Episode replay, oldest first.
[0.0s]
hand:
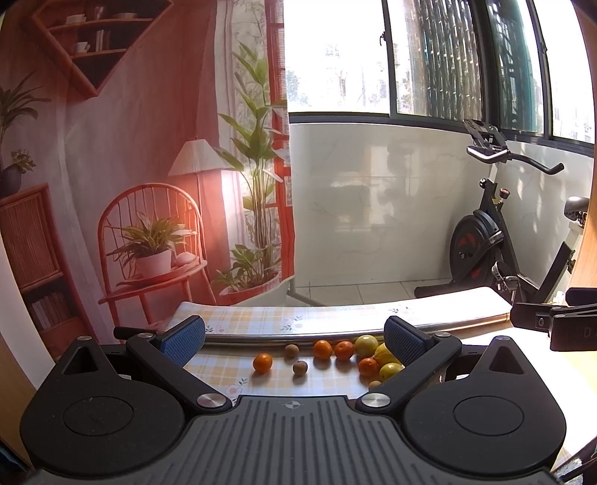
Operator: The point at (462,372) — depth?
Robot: 8 cm.
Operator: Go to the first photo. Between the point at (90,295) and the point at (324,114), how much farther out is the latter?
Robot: 71 cm.
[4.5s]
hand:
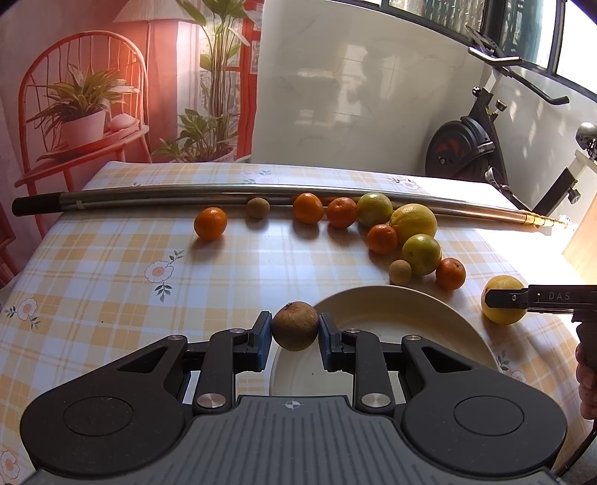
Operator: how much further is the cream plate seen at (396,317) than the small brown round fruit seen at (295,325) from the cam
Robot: 11 cm.
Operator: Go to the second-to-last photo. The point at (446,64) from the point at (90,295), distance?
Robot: 233 cm.
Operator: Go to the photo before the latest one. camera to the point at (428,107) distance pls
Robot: 147 cm.
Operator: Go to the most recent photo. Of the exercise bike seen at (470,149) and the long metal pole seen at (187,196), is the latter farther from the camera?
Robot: No.
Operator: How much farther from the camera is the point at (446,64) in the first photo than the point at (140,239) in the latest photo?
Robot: 107 cm.
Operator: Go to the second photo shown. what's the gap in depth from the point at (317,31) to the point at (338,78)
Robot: 17 cm.
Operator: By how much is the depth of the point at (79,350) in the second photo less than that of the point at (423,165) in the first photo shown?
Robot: 128 cm.
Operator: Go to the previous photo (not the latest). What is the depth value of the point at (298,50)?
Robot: 134 cm.
